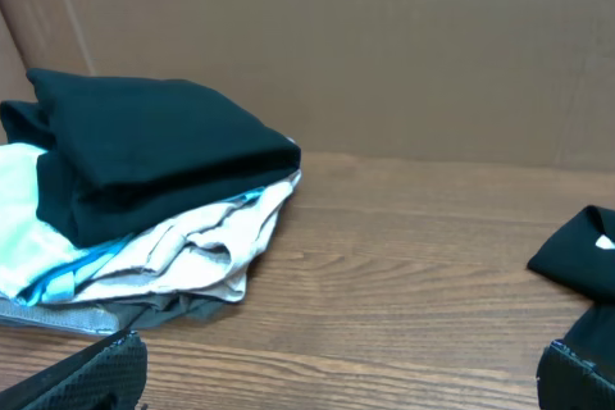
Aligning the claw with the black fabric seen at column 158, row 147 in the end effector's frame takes 15.2 cm to the left and 3.2 cm down.
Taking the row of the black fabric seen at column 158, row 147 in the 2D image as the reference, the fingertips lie below it.
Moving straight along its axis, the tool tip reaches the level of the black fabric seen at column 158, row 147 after 25.0 cm.
